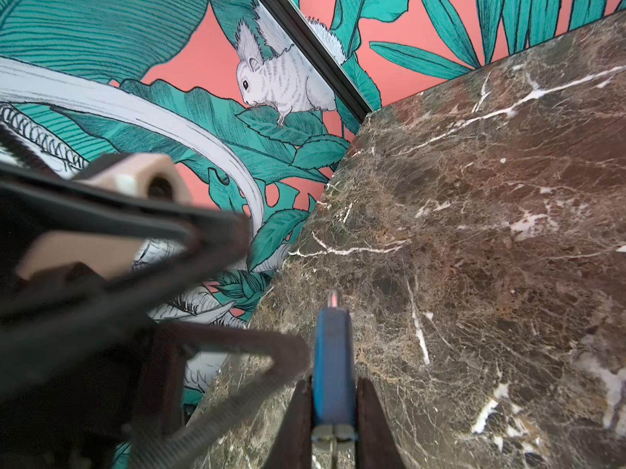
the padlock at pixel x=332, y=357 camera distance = 0.082 meters
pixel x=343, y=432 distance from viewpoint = 0.065 meters
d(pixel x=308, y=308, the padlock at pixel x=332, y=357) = 0.319 meters
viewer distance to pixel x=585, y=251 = 0.176 meters
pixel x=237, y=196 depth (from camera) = 0.547 meters
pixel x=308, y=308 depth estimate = 0.393 meters
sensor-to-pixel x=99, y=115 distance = 0.438 meters
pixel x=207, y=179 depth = 0.518 meters
